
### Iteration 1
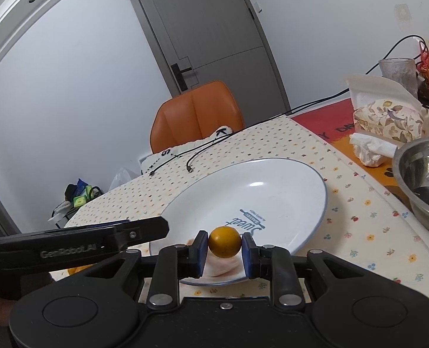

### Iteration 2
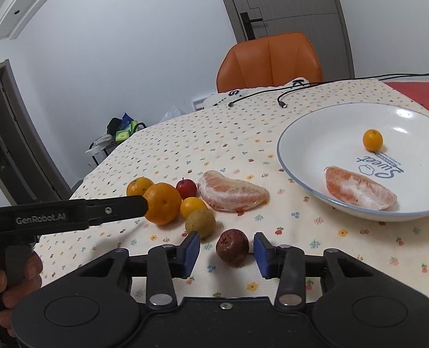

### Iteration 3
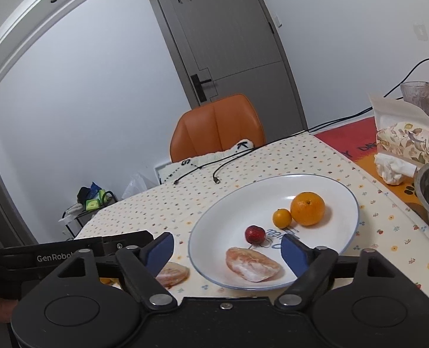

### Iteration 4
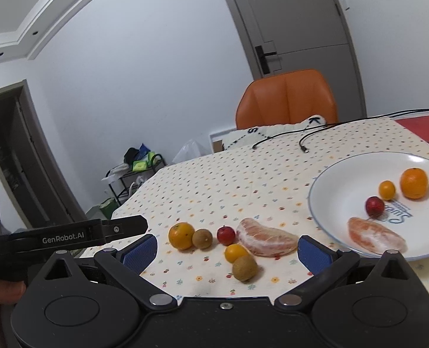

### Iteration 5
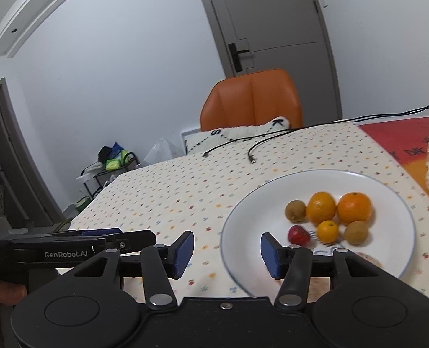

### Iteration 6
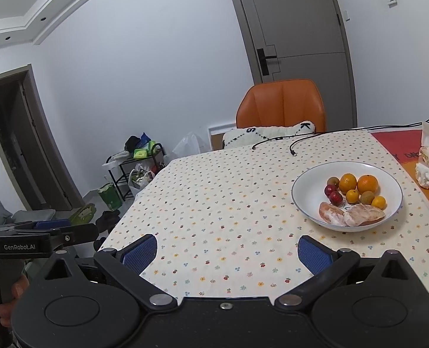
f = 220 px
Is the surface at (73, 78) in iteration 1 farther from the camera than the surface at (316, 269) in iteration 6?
yes
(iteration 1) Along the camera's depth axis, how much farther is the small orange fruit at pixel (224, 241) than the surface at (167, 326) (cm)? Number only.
9
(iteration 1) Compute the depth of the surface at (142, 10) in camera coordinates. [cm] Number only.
136
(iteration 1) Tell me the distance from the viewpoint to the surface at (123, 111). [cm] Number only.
170
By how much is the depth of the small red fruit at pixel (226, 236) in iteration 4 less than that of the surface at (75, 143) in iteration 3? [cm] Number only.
154
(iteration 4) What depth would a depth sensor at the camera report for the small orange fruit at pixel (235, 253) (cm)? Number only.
23
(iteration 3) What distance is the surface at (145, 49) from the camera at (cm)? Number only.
156
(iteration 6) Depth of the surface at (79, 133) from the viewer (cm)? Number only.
232
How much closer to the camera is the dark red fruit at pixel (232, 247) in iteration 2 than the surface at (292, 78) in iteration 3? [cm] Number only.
149
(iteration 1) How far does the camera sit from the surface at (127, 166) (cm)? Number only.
188
